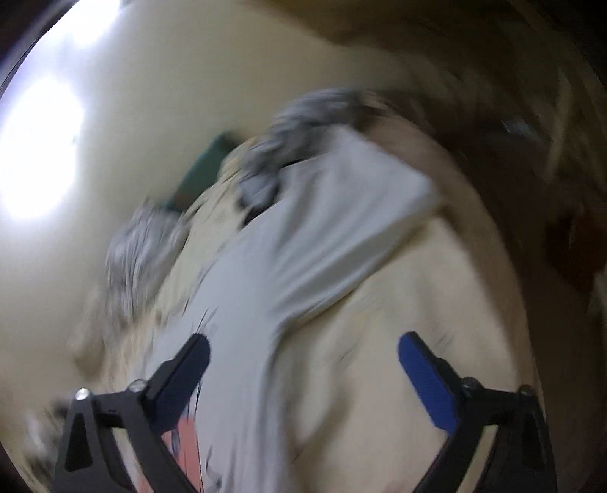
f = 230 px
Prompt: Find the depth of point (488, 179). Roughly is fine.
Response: 0.63 meters

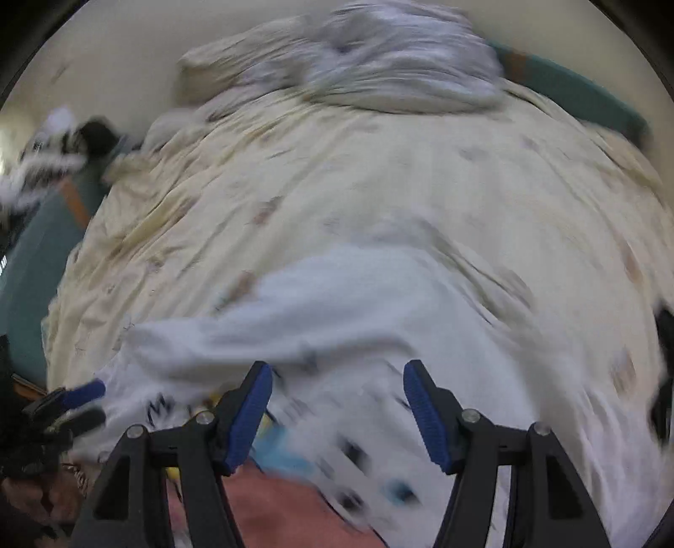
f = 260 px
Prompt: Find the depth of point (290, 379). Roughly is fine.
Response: 0.20 meters

